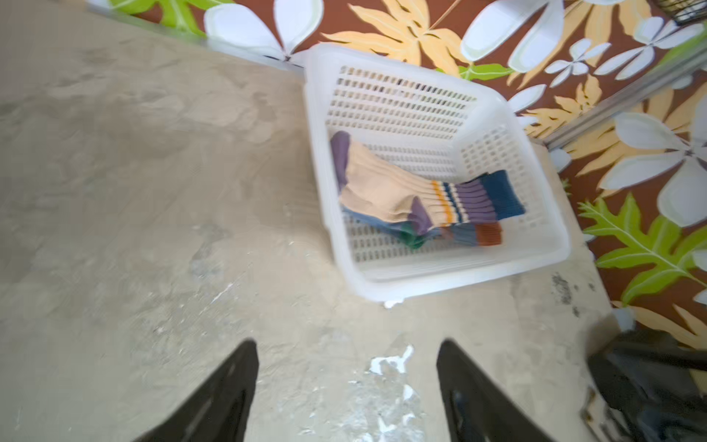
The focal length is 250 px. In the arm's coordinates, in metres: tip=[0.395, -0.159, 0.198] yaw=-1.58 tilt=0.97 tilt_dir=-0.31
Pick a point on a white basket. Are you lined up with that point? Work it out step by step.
White basket: pixel (433, 122)
Spot straight below the gripper: (276, 348)
Error right in the image ≈ 0.207 m
Error up in the image ≈ 0.314 m
Image right, in the arm's axes = (cos(yaw), sin(yaw)) = (cos(-1.58), sin(-1.58)) = (-0.009, -1.000)
Image up, in the arm's axes = (-sin(yaw), cos(yaw)) = (1.000, -0.009)
Move = error right × image right + error up × image up = 0.207 × (-0.009, -1.000) + 0.314 × (1.000, -0.009) = (0.312, -0.210) m
New position = tip + move = (0.395, -0.159) + (0.312, -0.210) = (0.707, -0.369) m
Distance to move = √(0.312² + (-0.210)²) = 0.376 m
Lined up (within 0.02 m)? 0.376 ≥ 0.02, so no
